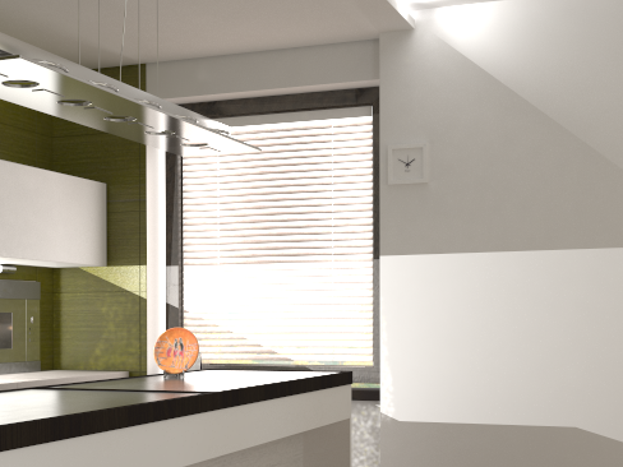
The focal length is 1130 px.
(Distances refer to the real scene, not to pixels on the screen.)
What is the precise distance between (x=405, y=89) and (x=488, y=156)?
1.61 feet

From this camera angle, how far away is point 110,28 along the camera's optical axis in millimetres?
5132

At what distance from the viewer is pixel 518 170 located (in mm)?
5126

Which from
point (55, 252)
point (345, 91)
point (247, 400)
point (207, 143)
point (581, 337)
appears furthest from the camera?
point (345, 91)

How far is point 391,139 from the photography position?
17.4 ft

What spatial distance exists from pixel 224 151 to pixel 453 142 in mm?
1344

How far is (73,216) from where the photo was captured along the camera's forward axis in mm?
5514

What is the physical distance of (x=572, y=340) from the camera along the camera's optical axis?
5.00 metres

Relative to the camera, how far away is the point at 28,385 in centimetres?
482

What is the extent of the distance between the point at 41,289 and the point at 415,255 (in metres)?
1.98

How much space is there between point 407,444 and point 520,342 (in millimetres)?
683

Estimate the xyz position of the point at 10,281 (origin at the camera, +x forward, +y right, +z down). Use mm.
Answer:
(5516, -1492, 233)

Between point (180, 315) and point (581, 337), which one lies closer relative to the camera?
point (581, 337)

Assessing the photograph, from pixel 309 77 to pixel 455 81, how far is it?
2.40 ft

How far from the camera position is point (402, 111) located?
17.4ft

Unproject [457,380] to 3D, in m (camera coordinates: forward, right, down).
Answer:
(5.14, 0.65, 0.66)

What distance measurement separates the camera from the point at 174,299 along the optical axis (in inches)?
232

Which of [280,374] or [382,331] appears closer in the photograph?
[280,374]

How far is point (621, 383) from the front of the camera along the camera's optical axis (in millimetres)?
4932

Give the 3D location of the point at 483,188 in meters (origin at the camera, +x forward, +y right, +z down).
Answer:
(5.17, 0.75, -0.20)

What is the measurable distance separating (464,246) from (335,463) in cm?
116

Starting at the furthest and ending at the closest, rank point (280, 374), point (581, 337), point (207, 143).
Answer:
point (581, 337) → point (280, 374) → point (207, 143)

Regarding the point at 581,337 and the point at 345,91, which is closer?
the point at 581,337
